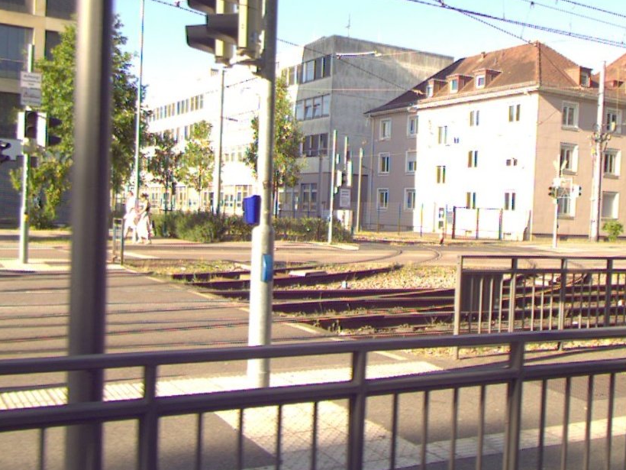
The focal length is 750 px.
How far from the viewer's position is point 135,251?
19565 millimetres

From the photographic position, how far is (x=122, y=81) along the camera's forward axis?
93.8 ft

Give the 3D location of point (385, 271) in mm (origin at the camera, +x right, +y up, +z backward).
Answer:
(1777, -859, -18349)

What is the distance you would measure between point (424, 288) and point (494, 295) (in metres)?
6.88

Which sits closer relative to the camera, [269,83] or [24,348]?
[269,83]

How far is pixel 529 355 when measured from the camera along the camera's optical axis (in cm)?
743

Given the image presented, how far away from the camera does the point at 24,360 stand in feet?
21.0

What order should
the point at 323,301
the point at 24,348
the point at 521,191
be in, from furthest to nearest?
the point at 521,191
the point at 323,301
the point at 24,348

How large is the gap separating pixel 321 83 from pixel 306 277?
197 feet

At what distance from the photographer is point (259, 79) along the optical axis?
5.23 metres

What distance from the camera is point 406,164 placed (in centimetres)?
6328

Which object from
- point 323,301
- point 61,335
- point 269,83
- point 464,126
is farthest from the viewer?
point 464,126

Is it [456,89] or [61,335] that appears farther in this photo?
[456,89]

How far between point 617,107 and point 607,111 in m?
0.94

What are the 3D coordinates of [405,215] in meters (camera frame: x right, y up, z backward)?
(7.78, 1.56, -62.84)

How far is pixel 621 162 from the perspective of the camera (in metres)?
55.6

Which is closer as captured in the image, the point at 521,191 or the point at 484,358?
the point at 484,358

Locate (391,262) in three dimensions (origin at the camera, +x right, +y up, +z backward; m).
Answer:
(2.07, -0.71, -19.80)

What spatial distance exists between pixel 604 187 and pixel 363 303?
47.2 meters

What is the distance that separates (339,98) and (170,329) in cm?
6814

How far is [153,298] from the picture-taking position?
35.4ft

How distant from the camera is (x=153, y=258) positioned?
1778 cm

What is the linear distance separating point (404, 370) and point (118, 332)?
3.21m
